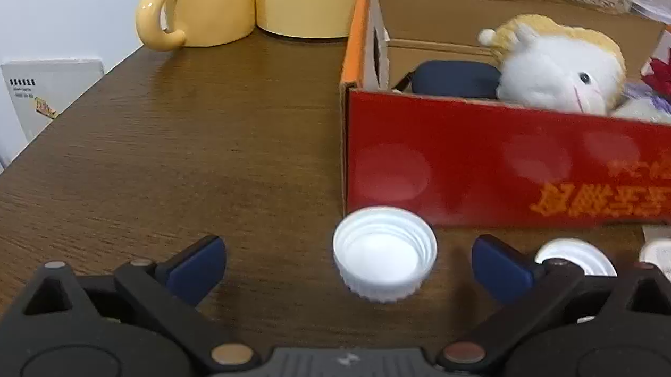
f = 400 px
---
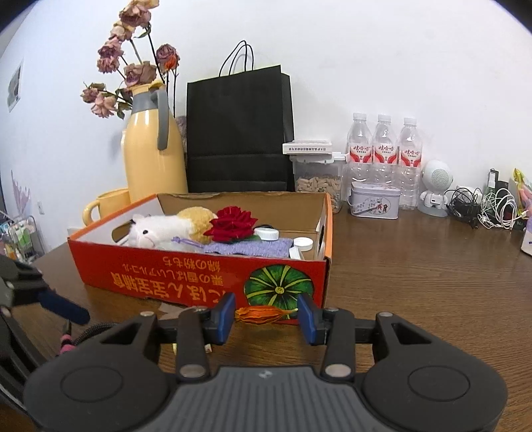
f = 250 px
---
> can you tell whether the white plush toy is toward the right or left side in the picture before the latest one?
right
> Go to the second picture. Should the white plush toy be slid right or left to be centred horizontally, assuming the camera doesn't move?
right
